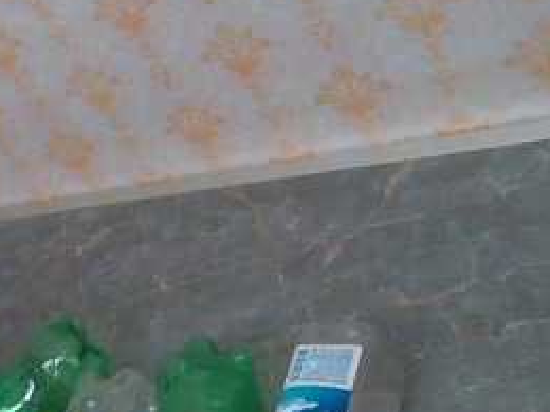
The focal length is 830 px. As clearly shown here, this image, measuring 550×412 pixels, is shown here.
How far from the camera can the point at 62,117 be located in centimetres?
73.8

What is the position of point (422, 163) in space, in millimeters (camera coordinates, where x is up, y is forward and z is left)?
(31, 614, -103)

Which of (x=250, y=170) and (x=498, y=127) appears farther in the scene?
(x=250, y=170)

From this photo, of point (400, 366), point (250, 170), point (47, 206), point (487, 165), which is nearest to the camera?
point (400, 366)

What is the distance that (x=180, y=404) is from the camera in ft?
1.542

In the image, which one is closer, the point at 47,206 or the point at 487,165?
the point at 487,165

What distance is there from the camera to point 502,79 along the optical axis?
60.5 centimetres

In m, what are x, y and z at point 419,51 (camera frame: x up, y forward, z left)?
(0.110, 0.603, -0.101)

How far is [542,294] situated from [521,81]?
175mm

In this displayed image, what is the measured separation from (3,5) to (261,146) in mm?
246

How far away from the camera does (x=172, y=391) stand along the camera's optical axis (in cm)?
48.2

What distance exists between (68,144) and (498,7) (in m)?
0.402

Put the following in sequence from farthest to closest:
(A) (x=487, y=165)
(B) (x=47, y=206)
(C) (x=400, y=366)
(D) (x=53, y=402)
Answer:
(B) (x=47, y=206), (A) (x=487, y=165), (D) (x=53, y=402), (C) (x=400, y=366)

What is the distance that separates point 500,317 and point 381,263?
0.297ft

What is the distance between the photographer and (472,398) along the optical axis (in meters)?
0.470

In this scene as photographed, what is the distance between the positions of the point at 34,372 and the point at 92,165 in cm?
27.7

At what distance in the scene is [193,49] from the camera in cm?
64.5

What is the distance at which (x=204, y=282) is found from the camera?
62.1cm

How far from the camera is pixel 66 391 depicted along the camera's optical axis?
0.539m

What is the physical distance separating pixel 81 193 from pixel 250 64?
25.6 cm

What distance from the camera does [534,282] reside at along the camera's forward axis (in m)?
0.506

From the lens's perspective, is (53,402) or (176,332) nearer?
(53,402)

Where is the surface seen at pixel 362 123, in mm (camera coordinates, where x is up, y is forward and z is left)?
(65, 663, -67)
